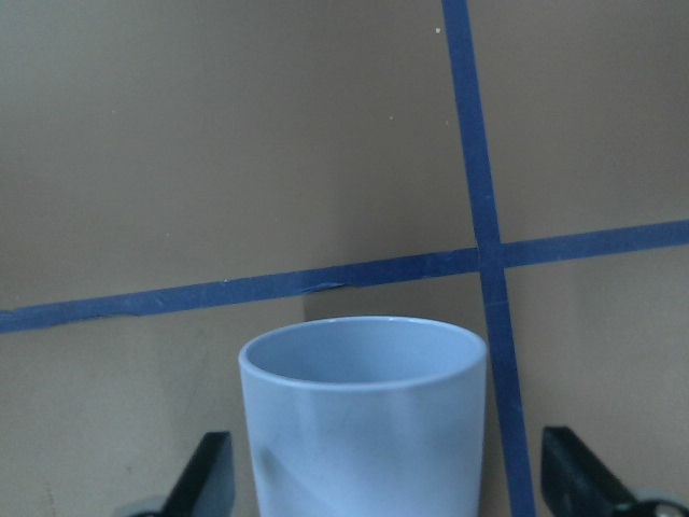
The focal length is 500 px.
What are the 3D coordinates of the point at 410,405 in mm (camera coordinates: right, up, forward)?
(17, -38, 130)

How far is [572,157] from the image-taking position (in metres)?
0.199

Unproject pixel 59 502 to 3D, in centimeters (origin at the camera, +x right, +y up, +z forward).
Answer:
(-11.9, -10.0, 20.6)

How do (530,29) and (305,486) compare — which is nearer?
(305,486)

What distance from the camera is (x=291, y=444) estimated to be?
5.41 inches

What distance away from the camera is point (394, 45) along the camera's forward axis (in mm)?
199

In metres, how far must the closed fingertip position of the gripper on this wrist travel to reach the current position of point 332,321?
0.052

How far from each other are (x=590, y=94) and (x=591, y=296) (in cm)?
8.1

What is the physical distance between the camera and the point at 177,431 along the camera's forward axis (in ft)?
0.671

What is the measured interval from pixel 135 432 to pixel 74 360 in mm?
39

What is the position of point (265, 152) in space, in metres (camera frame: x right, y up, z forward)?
(-0.032, 0.043, 0.201)

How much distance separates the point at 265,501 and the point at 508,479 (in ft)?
0.345

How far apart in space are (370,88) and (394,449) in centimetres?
13.7

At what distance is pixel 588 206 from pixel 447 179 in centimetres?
5.7

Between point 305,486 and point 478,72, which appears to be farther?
point 478,72

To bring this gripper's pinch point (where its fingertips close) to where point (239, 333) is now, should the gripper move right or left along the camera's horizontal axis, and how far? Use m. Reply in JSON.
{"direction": "left", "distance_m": 0.055}

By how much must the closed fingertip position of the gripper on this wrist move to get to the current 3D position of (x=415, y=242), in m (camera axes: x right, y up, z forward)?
(0.016, 0.065, 0.040)

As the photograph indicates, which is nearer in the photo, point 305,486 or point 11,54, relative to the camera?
point 305,486

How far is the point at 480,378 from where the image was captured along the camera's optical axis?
0.151 m

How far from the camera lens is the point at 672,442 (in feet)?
0.661

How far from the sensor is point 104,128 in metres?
0.202

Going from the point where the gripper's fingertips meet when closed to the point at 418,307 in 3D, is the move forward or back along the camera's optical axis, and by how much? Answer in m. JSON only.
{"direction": "forward", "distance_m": 0.041}

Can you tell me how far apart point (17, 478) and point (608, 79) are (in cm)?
29.1

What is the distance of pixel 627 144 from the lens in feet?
0.652

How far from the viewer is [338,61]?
0.654ft
